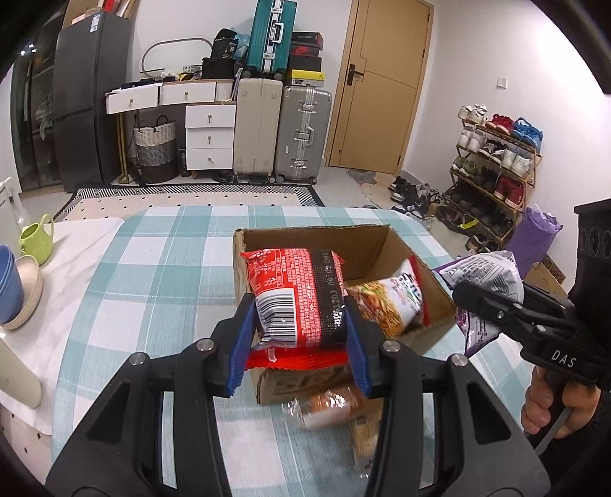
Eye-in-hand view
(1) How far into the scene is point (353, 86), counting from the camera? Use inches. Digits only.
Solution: 92.9
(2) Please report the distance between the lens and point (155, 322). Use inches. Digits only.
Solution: 11.1
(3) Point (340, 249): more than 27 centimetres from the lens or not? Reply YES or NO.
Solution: YES.
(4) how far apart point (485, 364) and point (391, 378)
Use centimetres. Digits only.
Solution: 41.5
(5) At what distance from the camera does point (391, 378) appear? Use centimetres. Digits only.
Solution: 6.1
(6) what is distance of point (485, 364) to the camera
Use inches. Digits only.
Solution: 11.0
